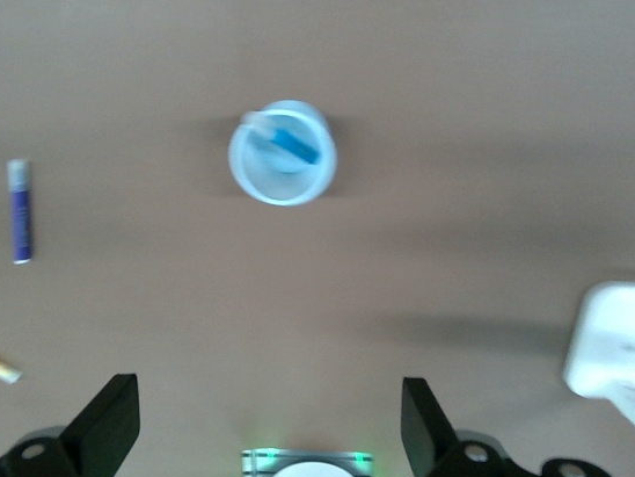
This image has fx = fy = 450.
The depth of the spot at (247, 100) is 48 cm.
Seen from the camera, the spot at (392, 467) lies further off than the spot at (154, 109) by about 21 cm.
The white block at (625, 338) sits 57 cm from the camera.
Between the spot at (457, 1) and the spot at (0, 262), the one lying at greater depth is the spot at (0, 262).
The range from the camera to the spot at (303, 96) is 48 cm.
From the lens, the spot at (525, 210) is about 53 cm away.
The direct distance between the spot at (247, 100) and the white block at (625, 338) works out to 55 cm.
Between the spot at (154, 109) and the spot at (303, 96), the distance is 16 cm.
